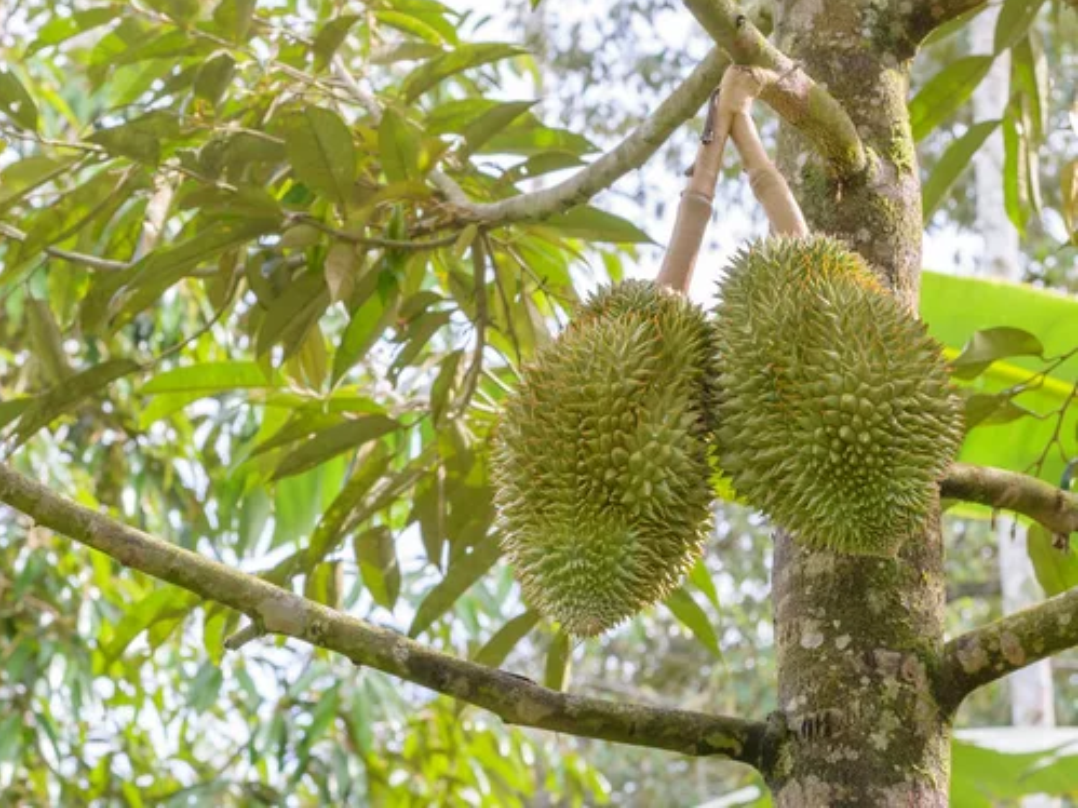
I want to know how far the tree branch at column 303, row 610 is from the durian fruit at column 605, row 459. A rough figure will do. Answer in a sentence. It comes to 23 cm.
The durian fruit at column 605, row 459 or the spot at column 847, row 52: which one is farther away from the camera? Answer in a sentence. It's the spot at column 847, row 52.
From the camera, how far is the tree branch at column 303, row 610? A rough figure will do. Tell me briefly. Approximately 159 cm.
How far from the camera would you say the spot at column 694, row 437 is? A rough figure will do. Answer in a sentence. It's 160 cm away.
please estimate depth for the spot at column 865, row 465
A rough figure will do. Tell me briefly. 153 cm, roughly.
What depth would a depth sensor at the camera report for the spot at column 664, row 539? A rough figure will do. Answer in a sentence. I'd estimate 160 cm.
